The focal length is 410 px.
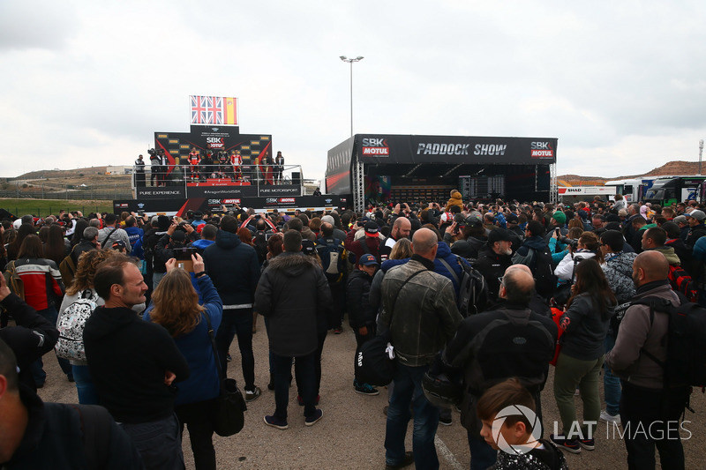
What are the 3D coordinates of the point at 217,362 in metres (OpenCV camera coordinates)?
(-0.93, 0.88, 2.78)

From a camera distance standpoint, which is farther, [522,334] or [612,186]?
[612,186]

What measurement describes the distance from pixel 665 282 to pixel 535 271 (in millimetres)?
1853

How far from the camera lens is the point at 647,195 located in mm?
29422

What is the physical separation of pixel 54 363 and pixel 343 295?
13.7 feet

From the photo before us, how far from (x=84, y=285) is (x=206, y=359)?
130cm

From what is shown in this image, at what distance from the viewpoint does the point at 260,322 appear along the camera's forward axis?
7.17m

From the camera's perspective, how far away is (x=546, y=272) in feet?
15.0

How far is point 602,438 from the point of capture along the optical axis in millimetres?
3664

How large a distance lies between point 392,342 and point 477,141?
1746cm

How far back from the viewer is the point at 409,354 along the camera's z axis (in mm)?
3064

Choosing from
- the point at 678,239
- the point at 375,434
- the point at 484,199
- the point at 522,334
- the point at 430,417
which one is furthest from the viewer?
the point at 484,199

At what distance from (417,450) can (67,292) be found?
2939mm

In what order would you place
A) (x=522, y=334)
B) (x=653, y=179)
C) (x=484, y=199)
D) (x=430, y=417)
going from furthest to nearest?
(x=653, y=179), (x=484, y=199), (x=430, y=417), (x=522, y=334)

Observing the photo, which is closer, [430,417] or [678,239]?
[430,417]

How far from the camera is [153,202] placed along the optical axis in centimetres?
1359

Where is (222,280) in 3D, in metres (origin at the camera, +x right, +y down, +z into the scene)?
(-1.39, 0.49, 4.32)

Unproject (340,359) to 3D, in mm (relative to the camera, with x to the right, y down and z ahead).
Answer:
(-173, 1681, 5480)

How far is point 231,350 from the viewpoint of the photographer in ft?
19.9

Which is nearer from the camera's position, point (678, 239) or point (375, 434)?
point (375, 434)

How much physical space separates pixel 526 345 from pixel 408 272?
98cm

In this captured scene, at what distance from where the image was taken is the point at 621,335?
2.71 metres

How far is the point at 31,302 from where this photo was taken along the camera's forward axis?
15.7 feet
